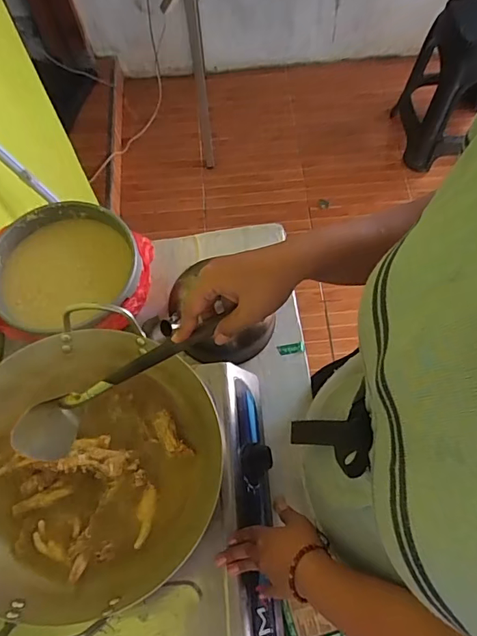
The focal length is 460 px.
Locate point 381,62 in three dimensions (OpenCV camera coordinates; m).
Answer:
(0.569, -1.008, 1.903)

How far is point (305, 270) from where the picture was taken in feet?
1.393

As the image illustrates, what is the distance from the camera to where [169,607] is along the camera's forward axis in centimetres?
55.4

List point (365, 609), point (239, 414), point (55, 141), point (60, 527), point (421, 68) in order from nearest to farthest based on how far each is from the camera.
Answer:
point (365, 609)
point (60, 527)
point (239, 414)
point (55, 141)
point (421, 68)

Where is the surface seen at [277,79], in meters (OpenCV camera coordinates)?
(0.157, -0.940, 1.908)

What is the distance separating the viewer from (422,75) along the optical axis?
67.94 inches

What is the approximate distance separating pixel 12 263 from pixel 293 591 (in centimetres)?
65.2

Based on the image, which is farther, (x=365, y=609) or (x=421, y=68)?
(x=421, y=68)

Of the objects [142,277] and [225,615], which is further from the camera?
[142,277]

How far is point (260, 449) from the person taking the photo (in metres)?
0.656

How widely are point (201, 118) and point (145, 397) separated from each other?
5.037 feet

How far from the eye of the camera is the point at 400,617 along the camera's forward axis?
1.232ft

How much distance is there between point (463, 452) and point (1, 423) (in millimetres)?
554

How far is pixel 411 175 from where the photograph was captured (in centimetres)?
170.7

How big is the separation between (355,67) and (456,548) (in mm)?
2059

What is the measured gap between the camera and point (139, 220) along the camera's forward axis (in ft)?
5.606

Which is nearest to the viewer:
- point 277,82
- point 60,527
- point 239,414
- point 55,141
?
point 60,527

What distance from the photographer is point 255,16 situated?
158.8cm

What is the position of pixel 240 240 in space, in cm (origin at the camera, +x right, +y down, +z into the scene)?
(0.4, -14.5, 89.6)

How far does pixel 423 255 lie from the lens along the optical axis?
29.2 centimetres

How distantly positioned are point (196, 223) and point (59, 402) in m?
1.262

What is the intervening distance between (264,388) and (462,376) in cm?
55.0

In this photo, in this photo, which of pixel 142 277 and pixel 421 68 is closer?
pixel 142 277
